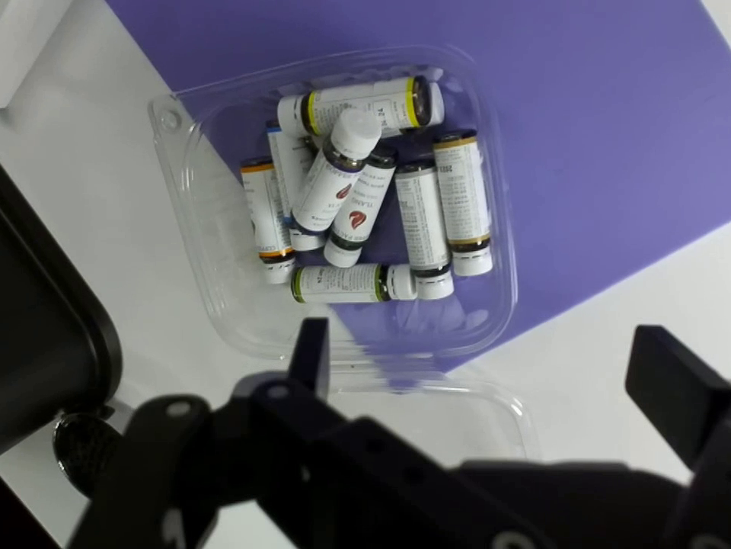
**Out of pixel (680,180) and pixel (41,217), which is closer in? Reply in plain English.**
Pixel (680,180) is closer to the camera.

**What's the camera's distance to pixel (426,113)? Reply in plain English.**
It's about 28.1 cm away.

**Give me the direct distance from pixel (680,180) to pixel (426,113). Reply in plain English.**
roughly 13.6 cm

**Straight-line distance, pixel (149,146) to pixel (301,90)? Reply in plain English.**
I'd say 12.3 cm.

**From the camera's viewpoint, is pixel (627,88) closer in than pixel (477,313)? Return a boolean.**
True

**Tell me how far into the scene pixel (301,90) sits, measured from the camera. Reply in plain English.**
Somewhere near 33.5 cm.

